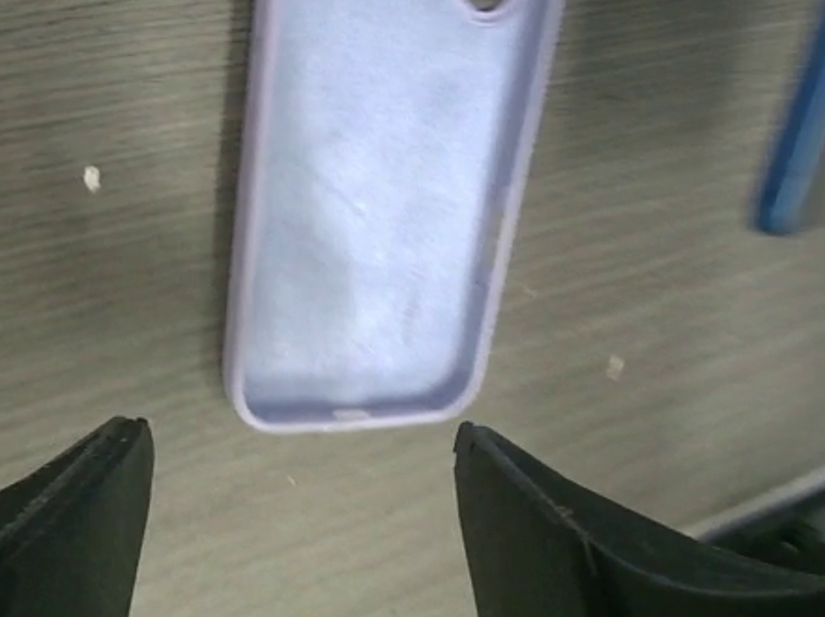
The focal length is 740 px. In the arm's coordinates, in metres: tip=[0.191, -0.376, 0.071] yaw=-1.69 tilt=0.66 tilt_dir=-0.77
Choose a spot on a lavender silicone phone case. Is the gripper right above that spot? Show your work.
Lavender silicone phone case: at (375, 184)
Where the gripper would land: (219, 360)
Error right in the picture ≈ 0.043 m
Error up in the picture ≈ 0.043 m
Picture right, in the arm's axes = (cos(yaw), sin(yaw)) = (cos(-1.69), sin(-1.69)) = (-0.119, -0.993)
Picture up, in the arm's axes = (-sin(yaw), cos(yaw)) = (0.993, -0.119)
Move = error right × picture right + error up × picture up = 0.043 × (-0.119, -0.993) + 0.043 × (0.993, -0.119) = (0.038, -0.048) m
Goal = tip + move = (0.191, -0.376) + (0.038, -0.048) = (0.229, -0.424) m
Length of the move = √(0.038² + (-0.048)²) = 0.061 m
Lined up (within 0.02 m)? 0.061 ≥ 0.02, so no
